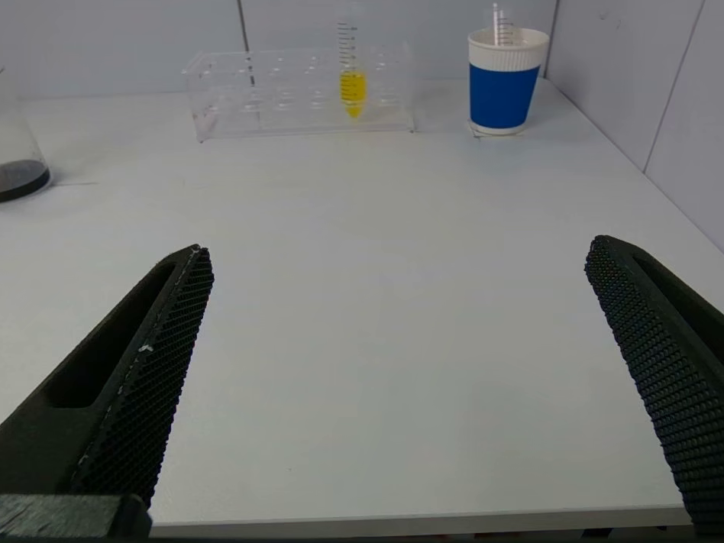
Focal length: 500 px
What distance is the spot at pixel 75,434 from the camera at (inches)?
It's 2.8 in away.
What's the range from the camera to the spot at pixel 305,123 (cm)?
54.8 cm from the camera.
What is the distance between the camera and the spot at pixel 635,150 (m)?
The depth is 0.461 m.
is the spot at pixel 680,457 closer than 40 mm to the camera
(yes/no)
no
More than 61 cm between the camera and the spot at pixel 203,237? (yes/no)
no
